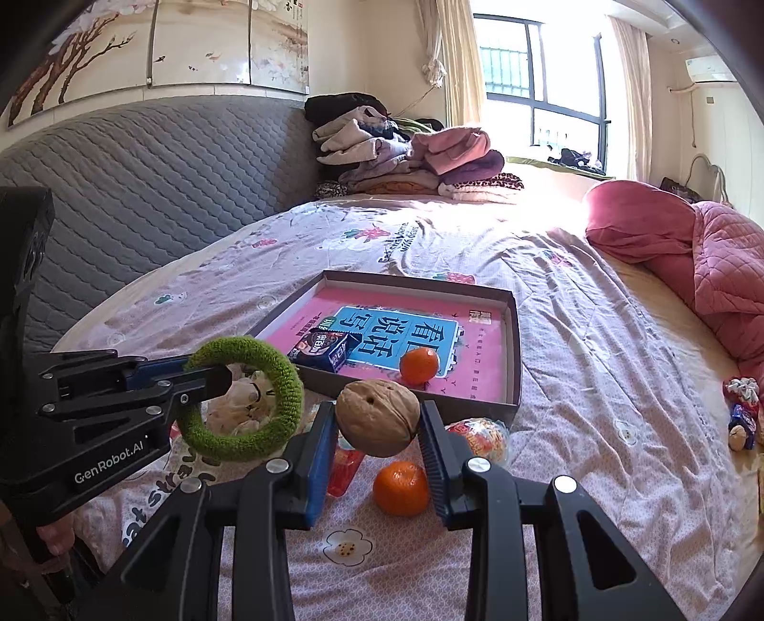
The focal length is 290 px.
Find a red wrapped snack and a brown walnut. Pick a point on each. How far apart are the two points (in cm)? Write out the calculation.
Red wrapped snack: at (482, 437), depth ≈ 17.4 cm
Brown walnut: at (377, 417), depth ≈ 10.3 cm
Difference in the image plane ≈ 7.7 cm
Depth difference = 17.4 − 10.3 = 7.1 cm
Straight-line distance = √(difference in the image plane² + depth difference²) = √(7.7² + 7.1²) = 10.5 cm
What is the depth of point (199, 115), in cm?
64.6
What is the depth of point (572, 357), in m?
0.303
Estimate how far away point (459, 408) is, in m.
0.232
